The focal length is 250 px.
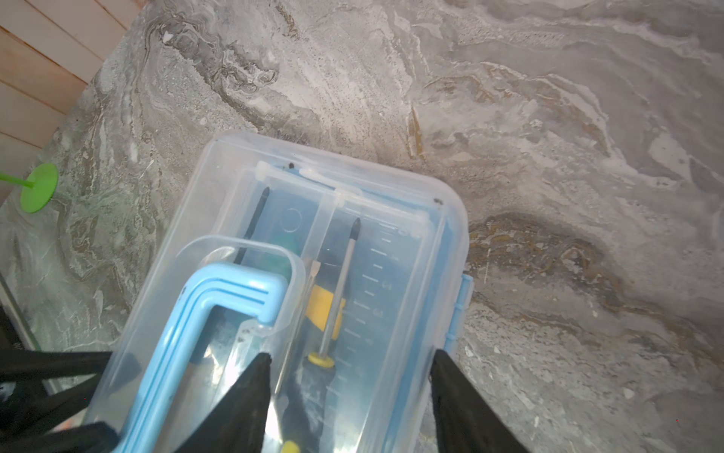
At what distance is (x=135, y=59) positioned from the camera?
39.4cm

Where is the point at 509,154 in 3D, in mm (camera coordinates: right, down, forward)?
(142, -54, 216)

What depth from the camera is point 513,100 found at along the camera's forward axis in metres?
0.225

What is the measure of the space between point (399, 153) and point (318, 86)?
0.407 ft

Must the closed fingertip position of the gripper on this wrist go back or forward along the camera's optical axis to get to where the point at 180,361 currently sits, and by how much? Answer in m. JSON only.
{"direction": "forward", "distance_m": 0.023}

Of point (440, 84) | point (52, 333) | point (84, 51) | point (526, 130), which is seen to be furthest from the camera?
point (84, 51)

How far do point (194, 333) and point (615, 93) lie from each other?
338mm

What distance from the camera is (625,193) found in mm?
188

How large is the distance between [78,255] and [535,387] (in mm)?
507

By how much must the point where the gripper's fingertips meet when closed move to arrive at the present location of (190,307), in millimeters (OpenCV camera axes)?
(-72, -12, 25)

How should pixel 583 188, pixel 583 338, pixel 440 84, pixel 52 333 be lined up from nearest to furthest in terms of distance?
pixel 583 338 → pixel 583 188 → pixel 440 84 → pixel 52 333

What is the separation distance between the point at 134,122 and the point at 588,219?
1.736 feet

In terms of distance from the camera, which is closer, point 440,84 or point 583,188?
point 583,188

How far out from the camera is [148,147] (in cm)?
33.8

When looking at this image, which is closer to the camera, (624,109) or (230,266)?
(230,266)

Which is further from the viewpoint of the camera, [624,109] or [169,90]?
[169,90]

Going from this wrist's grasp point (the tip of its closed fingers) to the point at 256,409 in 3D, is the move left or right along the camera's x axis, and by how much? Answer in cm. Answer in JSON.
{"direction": "left", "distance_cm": 2.6}

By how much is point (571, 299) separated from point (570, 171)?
9.3 cm

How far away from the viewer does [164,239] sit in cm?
28.7

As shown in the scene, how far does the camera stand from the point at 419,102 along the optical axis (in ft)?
0.819

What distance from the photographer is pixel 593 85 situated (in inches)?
8.30

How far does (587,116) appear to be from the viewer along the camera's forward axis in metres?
0.207

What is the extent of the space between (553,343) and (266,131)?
1.046 ft

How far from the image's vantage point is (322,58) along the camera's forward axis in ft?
0.968

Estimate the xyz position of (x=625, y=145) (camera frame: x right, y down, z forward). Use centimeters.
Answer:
(21.8, -5.5, 19.5)

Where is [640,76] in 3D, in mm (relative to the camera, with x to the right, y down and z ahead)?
(239, -110, 203)

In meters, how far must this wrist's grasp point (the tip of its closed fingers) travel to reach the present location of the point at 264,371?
0.028
